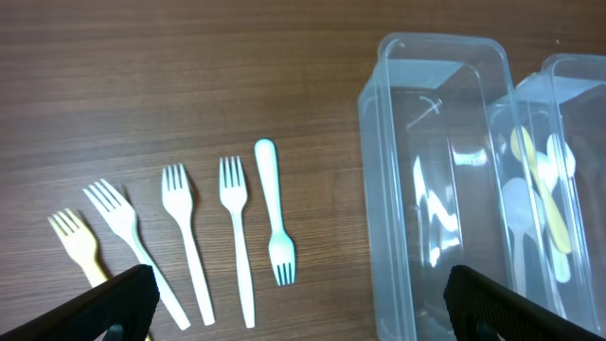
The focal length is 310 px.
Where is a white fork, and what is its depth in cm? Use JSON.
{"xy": [232, 185], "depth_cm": 33.0}
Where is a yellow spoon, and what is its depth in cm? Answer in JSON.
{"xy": [559, 228], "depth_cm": 37.3}
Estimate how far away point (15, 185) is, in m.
0.31
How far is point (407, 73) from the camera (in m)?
0.35
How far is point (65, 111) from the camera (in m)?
0.33
